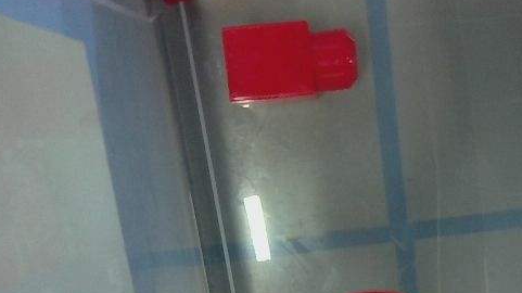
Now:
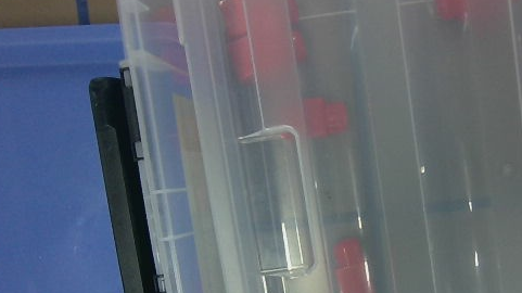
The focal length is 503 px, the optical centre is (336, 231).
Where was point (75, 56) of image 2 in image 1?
out of view
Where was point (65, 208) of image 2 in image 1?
out of view
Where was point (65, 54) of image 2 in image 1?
out of view
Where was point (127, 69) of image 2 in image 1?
out of view
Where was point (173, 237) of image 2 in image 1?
out of view
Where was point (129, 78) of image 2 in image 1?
out of view
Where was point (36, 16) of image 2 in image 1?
out of view
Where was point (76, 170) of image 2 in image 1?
out of view
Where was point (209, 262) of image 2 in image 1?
out of view
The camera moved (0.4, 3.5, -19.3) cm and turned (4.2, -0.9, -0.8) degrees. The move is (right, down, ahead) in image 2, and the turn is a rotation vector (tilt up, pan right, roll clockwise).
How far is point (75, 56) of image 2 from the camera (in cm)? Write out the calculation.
Same point in image 1: out of view, so can't triangulate
Depth ≈ 44.4 cm
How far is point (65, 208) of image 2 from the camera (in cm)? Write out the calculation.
Same point in image 1: out of view, so can't triangulate
Depth ≈ 46.2 cm
